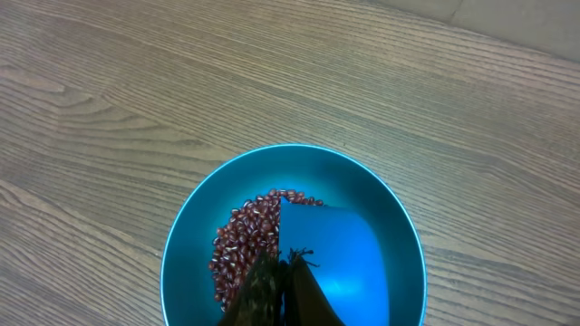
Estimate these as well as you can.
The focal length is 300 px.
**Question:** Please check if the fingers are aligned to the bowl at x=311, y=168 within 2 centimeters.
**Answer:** no

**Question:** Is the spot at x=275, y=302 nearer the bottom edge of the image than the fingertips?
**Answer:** yes

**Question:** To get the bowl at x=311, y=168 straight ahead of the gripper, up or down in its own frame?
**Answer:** down

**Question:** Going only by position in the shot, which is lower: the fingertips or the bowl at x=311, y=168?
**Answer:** the fingertips

